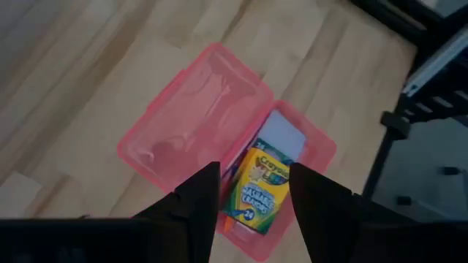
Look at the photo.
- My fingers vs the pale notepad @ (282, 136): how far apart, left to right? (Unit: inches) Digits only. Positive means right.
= +2.5
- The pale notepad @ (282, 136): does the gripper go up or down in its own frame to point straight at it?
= down
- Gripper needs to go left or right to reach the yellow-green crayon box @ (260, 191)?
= right
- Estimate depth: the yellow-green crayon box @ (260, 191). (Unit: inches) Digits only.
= 12.8
